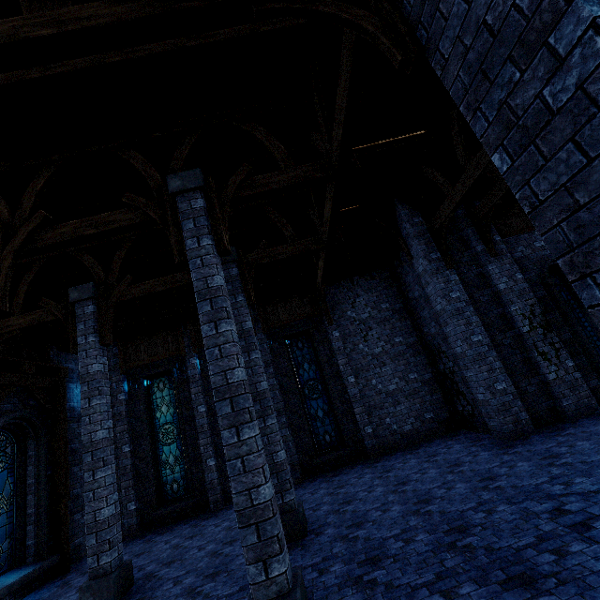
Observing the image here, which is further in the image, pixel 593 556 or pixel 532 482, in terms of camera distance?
pixel 532 482

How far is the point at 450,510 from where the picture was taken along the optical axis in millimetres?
5617

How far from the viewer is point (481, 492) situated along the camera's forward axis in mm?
5938

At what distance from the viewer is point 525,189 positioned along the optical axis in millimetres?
2234

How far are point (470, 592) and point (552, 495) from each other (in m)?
2.77

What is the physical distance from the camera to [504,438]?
8.55 m

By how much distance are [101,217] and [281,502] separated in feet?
23.0

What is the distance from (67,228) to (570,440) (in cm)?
1195

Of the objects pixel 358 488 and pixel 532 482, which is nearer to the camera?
pixel 532 482

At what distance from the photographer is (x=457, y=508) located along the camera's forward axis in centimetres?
561

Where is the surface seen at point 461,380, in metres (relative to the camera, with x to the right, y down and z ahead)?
(5.66, 2.80, 10.49)

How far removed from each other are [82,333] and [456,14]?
944cm

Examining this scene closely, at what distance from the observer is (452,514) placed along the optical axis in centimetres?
546

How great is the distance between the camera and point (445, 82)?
8.89 ft

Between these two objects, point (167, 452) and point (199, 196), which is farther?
point (167, 452)

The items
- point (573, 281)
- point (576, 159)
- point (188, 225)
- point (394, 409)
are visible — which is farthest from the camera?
point (394, 409)

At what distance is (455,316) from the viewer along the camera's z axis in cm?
952

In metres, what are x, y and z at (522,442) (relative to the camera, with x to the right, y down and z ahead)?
(5.92, 3.80, 7.98)

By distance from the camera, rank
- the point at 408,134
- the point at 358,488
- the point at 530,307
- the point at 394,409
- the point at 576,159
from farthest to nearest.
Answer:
the point at 394,409
the point at 530,307
the point at 408,134
the point at 358,488
the point at 576,159

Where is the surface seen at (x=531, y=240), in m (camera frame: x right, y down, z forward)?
(8.23, -2.12, 10.69)

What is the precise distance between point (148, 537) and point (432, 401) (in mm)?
11119

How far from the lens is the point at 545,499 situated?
508cm

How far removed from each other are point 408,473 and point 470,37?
30.4 ft
